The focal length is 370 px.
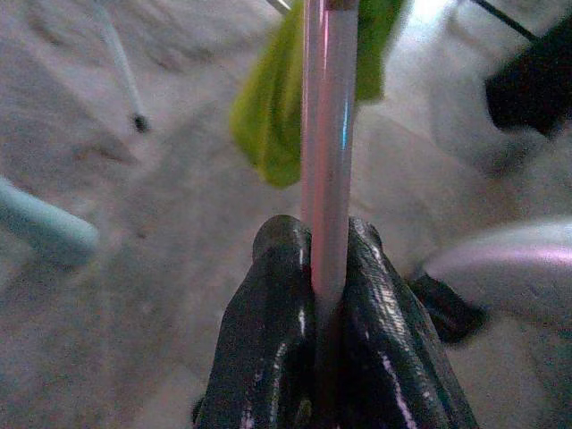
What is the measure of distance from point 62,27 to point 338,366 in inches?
40.63

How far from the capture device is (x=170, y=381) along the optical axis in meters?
0.615

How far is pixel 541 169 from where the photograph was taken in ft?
3.155

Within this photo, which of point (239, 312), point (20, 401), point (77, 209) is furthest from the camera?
point (77, 209)

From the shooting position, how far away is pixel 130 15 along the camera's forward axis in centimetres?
86.2

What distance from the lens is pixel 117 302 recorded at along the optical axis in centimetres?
64.1

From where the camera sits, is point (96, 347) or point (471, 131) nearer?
point (96, 347)

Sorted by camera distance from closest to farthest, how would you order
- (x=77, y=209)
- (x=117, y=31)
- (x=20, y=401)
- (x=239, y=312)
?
(x=239, y=312) < (x=20, y=401) < (x=77, y=209) < (x=117, y=31)

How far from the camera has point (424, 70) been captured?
100.0cm

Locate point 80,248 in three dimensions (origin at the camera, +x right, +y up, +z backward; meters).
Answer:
(-0.353, -0.060, -0.617)

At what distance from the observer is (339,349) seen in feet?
0.209

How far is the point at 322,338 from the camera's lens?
64 mm

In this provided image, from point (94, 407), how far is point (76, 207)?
35.3 centimetres

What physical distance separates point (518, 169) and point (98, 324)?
40.83 inches

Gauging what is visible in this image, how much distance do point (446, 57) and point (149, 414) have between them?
112.6 cm

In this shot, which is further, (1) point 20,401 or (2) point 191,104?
(2) point 191,104

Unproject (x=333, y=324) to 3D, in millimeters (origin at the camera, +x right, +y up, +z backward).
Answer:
(8, -19, -63)

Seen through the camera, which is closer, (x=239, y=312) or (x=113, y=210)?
(x=239, y=312)

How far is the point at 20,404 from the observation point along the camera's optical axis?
56.2cm

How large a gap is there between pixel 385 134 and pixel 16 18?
2.931ft

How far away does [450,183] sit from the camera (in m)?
0.891

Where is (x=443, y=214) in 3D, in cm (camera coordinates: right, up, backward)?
(37.1, -0.3, -86.0)

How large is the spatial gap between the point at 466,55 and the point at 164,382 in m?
1.141
